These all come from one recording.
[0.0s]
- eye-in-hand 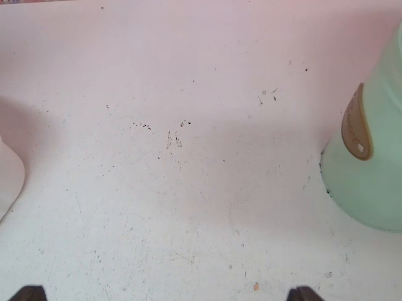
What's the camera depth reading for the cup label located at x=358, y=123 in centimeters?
21.7 cm
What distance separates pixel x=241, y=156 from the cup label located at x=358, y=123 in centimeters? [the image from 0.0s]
13.2 cm
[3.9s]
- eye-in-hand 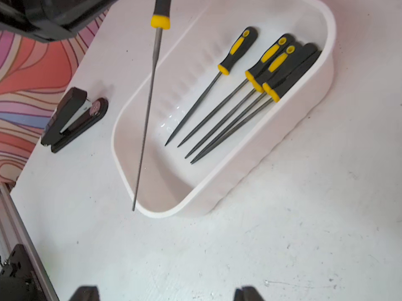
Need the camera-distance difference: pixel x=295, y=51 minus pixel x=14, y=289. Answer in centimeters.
-7.7 cm
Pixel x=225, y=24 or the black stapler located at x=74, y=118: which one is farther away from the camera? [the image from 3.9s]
The black stapler located at x=74, y=118
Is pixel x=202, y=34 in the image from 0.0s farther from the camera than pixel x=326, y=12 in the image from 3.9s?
Yes
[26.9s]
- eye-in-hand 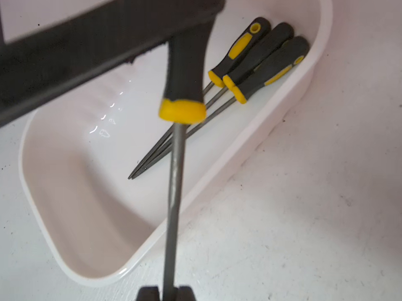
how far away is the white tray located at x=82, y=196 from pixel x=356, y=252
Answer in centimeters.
23.1 cm
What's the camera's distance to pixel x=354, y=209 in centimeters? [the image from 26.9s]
20.0 cm
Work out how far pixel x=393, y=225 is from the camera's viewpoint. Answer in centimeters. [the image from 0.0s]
27.3 cm
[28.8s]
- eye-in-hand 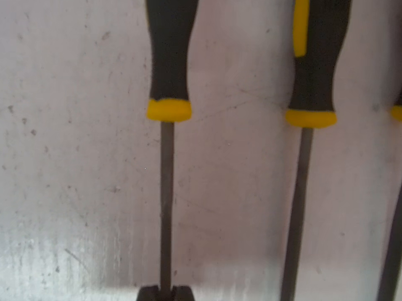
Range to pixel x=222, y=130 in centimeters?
11.2 cm
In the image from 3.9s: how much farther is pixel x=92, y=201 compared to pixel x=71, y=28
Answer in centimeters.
26.9 cm
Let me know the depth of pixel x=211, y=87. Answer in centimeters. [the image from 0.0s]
37.4 cm
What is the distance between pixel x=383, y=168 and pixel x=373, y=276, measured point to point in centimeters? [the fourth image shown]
4.4 cm
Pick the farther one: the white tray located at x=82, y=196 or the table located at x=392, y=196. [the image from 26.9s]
The white tray
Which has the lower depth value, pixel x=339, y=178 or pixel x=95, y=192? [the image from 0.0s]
Pixel x=339, y=178
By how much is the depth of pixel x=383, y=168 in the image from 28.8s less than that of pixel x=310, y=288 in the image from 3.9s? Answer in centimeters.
12.8 cm
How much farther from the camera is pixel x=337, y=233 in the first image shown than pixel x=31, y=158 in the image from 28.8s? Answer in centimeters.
18.4 cm
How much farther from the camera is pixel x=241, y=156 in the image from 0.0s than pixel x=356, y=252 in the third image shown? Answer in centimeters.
13.3 cm
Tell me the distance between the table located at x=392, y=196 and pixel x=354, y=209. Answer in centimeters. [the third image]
2.3 cm
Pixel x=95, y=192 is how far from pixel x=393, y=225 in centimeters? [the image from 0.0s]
29.8 cm
